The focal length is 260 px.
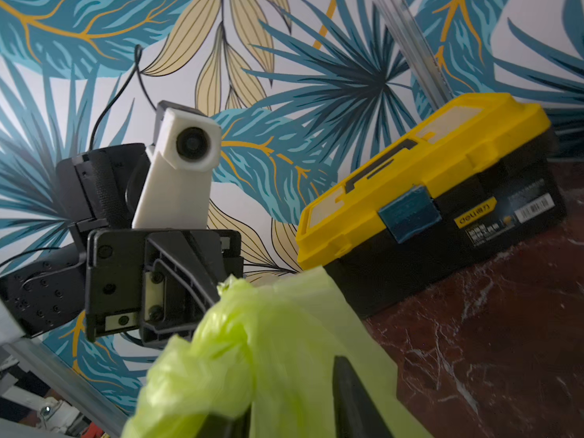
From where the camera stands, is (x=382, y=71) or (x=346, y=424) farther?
(x=382, y=71)

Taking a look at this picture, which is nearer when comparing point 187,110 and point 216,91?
point 187,110

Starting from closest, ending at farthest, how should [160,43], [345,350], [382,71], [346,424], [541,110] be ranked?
[346,424], [345,350], [541,110], [160,43], [382,71]

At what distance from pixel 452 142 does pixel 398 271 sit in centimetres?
18.4

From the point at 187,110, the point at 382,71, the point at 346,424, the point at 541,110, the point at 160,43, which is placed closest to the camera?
the point at 346,424

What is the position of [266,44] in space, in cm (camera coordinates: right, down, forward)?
(-5.2, -32.7, 53.2)

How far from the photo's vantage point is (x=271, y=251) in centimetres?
61.7

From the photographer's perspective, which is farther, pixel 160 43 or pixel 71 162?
pixel 160 43

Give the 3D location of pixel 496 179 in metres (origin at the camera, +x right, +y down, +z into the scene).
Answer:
(0.260, -0.046, 0.338)

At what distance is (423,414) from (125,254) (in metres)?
0.335

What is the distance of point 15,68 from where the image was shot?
0.474 m

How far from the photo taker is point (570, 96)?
401 millimetres

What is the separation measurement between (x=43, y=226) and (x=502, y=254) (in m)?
0.822

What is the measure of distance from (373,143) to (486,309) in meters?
0.384

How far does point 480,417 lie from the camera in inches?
10.24

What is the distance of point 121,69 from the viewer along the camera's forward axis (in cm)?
49.9

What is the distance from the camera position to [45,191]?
0.522 metres

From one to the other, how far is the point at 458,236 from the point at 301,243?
0.225 meters

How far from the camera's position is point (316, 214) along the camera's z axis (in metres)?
0.465

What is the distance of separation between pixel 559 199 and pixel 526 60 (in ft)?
0.738

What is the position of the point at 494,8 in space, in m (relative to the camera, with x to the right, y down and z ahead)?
(0.315, -0.306, 0.413)

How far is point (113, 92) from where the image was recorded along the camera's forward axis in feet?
1.656

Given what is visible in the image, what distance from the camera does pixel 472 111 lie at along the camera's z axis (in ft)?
1.173
